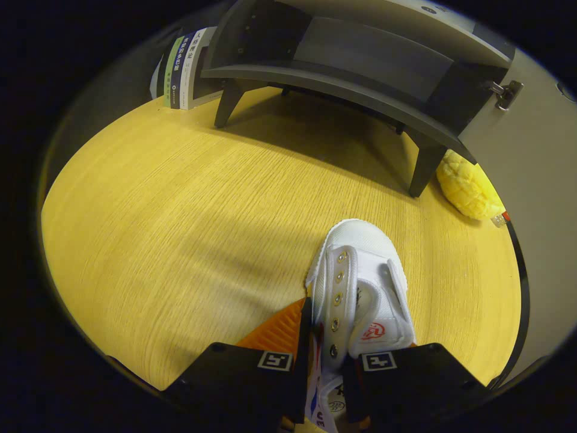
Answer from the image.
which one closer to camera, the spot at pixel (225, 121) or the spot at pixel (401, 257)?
spot at pixel (401, 257)
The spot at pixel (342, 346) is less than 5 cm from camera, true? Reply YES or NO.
NO.
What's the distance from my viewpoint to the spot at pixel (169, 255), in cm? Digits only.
15.5
